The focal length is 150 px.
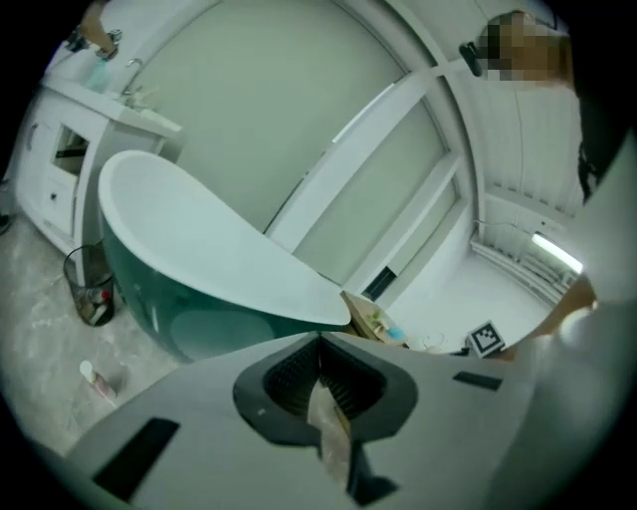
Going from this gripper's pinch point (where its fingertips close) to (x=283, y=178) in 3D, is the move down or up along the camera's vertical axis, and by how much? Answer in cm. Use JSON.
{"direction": "up", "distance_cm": 60.9}

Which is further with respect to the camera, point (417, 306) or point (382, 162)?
point (417, 306)

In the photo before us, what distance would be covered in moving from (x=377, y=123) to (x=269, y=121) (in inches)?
30.74

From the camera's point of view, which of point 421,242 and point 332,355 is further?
point 421,242

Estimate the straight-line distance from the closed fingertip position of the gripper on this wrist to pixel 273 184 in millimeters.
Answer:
1089

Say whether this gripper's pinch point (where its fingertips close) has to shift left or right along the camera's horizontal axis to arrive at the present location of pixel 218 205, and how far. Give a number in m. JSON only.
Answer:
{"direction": "left", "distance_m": 0.507}

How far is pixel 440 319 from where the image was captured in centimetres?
230.8

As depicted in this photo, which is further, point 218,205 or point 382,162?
point 382,162

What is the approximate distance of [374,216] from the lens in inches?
55.96

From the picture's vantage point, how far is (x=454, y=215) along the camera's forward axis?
6.057 ft

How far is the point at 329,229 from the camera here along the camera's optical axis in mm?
1302

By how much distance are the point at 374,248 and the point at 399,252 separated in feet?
1.911

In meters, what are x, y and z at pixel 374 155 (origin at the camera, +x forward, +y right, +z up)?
(1.109, 0.493, 0.871)

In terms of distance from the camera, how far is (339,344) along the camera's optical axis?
89mm

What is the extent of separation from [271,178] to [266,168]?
77 mm

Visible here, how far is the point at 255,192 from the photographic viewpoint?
3.161 feet

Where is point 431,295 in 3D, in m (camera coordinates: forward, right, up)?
(2.527, 2.272, -0.780)

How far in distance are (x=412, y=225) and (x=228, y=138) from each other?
175.5cm

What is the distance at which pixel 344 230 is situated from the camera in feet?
4.482

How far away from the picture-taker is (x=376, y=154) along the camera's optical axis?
111.0 centimetres

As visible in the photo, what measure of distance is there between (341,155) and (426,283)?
2.430 metres

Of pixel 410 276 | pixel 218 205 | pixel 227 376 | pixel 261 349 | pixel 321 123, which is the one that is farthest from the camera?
pixel 410 276

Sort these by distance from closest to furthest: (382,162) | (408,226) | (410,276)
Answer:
1. (382,162)
2. (408,226)
3. (410,276)

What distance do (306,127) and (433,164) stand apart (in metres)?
1.575

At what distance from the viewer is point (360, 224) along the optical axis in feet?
4.599

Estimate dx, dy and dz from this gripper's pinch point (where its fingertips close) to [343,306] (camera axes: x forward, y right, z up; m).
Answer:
(0.861, 0.168, -0.283)

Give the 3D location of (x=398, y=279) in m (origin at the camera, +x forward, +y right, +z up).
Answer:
(2.118, 1.237, -0.353)
